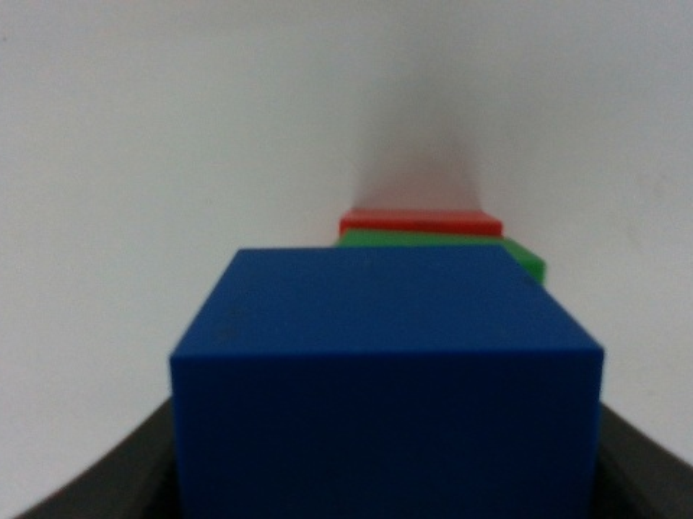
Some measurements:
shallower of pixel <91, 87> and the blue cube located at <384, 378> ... blue cube located at <384, 378>
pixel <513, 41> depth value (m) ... 0.233
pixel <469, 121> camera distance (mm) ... 235
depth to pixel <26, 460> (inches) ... 9.8
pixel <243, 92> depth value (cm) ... 23.6
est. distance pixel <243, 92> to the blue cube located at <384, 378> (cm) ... 17.5
